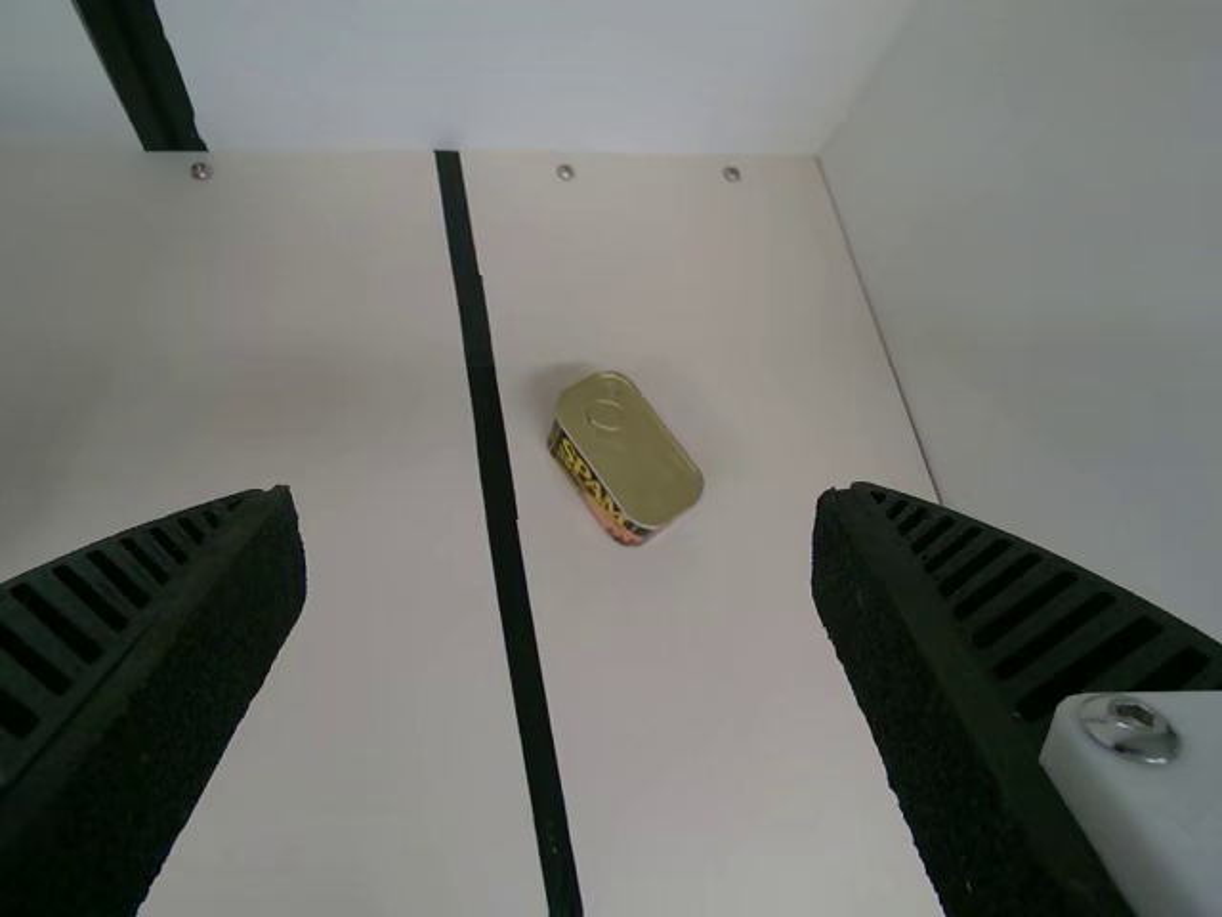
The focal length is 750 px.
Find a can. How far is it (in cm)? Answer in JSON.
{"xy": [634, 476], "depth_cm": 43.9}
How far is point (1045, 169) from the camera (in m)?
0.435
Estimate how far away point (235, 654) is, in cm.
9.3
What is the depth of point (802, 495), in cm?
51.5
